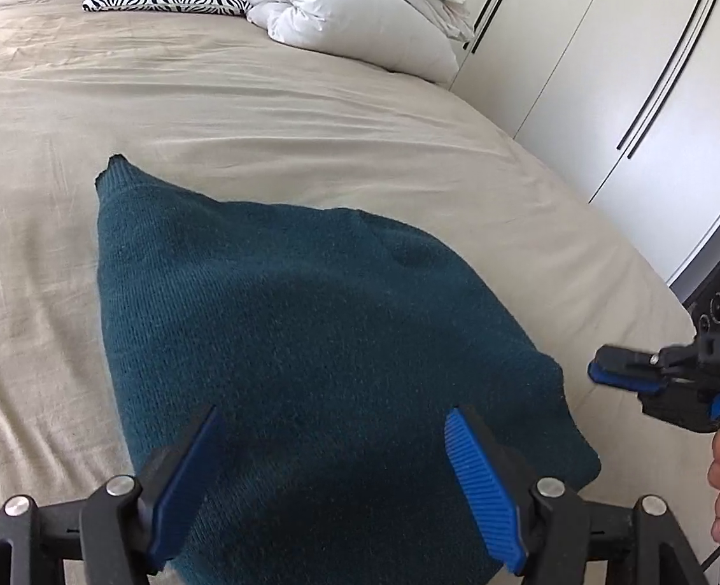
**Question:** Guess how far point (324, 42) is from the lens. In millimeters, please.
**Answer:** roughly 885 mm

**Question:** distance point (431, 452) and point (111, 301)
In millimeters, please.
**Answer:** roughly 159 mm

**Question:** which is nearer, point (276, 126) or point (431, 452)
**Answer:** point (431, 452)

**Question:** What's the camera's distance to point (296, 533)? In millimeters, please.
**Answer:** roughly 109 mm

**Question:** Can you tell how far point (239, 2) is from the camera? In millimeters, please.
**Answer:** roughly 1056 mm

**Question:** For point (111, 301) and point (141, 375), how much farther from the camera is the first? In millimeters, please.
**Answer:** roughly 24 mm

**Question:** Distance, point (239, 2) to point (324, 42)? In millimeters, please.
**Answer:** roughly 526 mm

